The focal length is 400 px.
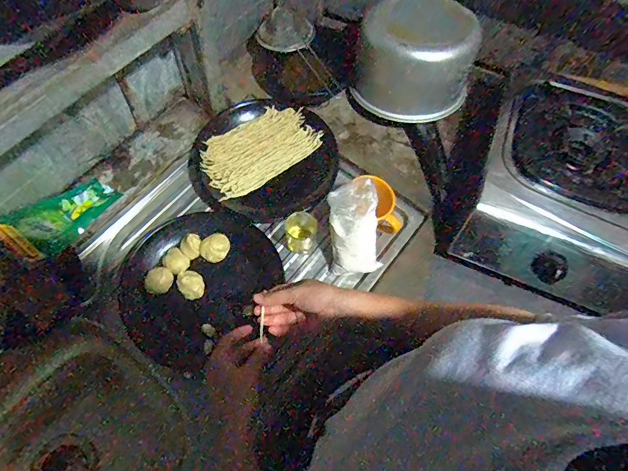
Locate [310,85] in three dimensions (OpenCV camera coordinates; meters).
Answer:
(-0.008, -0.294, 0.775)

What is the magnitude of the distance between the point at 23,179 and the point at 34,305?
19.6 cm

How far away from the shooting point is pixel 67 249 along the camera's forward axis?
0.593 meters

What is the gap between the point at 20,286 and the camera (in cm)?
57.1

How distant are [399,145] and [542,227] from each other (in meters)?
0.284

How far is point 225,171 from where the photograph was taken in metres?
0.706

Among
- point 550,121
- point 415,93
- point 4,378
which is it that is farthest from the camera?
point 415,93

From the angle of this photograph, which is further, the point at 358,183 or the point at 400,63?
the point at 400,63

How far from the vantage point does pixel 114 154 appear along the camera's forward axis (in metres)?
0.696

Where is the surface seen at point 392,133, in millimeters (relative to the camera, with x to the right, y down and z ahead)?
(148, -196, 773)

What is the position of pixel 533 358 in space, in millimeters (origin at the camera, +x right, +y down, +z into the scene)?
(132, 74, 249)

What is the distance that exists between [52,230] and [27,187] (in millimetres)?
84

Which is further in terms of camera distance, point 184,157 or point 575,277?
point 184,157

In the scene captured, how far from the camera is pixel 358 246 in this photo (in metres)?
0.628

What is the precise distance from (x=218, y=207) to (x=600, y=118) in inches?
24.67

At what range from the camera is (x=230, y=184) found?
69.8 cm

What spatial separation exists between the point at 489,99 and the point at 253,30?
45.3 cm

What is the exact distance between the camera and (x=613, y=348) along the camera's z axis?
23.7 cm

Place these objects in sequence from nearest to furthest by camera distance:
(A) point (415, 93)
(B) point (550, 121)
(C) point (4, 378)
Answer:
(C) point (4, 378) → (B) point (550, 121) → (A) point (415, 93)

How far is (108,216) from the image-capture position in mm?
653

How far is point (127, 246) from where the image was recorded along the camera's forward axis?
0.655m

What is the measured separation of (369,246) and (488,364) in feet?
1.272

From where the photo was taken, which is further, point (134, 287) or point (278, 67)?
point (278, 67)
